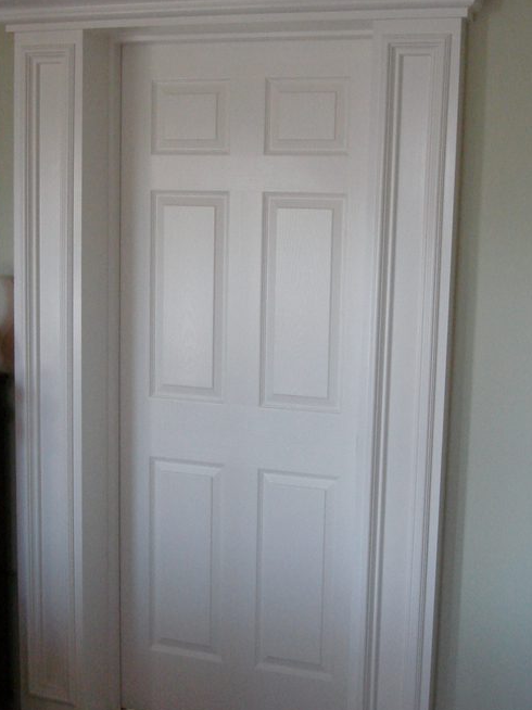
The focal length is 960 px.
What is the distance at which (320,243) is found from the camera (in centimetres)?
264

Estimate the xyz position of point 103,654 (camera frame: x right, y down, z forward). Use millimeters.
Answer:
(-497, 916, 2936)

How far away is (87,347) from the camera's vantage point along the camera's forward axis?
8.99 feet

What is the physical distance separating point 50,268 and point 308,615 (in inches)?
48.7

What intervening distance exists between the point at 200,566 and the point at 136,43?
1531 millimetres

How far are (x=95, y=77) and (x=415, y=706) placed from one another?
1.92 meters

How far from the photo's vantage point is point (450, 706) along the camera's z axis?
257 cm

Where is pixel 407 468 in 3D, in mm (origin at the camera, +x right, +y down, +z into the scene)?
(364, 292, 2471)

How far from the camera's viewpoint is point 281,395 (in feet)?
8.95

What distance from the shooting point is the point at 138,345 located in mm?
2856

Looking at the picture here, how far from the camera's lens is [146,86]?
277 centimetres

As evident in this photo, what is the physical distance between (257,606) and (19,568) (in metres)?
0.72

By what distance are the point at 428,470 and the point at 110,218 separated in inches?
45.7

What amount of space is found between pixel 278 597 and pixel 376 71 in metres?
1.49

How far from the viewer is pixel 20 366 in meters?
2.78

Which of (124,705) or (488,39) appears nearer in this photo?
(488,39)

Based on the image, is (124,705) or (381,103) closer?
(381,103)

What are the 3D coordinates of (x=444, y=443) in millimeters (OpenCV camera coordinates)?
(457, 226, 2457)

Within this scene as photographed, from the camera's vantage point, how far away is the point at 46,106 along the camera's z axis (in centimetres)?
268

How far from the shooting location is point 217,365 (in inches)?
110
